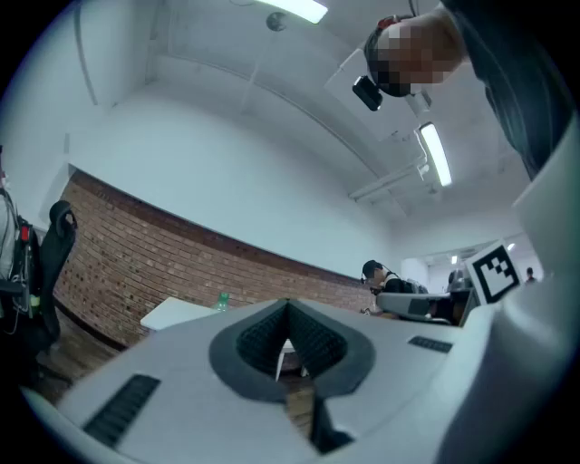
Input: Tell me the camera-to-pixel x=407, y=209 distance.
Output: Its depth is about 2.58 m.
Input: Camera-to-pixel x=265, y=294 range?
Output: Roughly 1.32 m from the viewpoint.
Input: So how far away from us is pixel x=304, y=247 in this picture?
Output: It's 1.52 m away.
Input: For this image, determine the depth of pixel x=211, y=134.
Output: About 1.24 m from the camera.
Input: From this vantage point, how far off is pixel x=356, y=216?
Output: Roughly 2.22 m from the viewpoint.
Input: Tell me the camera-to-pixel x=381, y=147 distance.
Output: Estimated at 1.70 m.
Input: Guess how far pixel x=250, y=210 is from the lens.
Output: It's about 1.30 m away.
